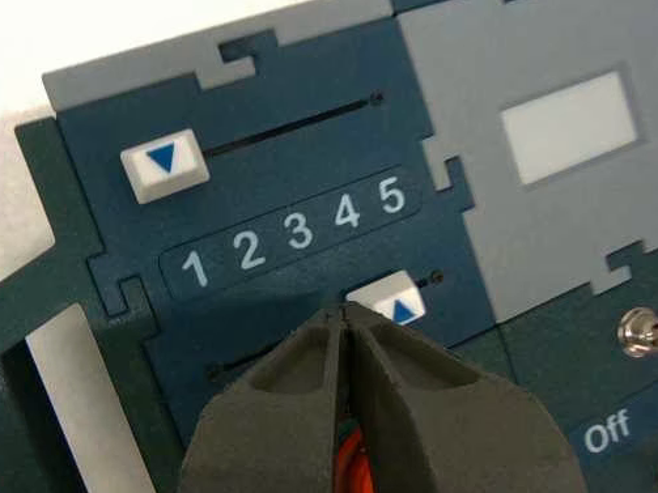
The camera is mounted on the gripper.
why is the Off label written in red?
It's not red, it's white.
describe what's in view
A dark gripper is over a blue, grey and green puzzle-like panel with two white sliders, a printed number scale, a blank pale rectangle and an Off label.
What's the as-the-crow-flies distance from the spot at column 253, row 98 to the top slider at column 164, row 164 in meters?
0.035
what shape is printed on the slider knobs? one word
Triangle
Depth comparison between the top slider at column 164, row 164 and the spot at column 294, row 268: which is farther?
spot at column 294, row 268
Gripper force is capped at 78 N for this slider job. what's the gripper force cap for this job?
The gripper force cap is 78 N.
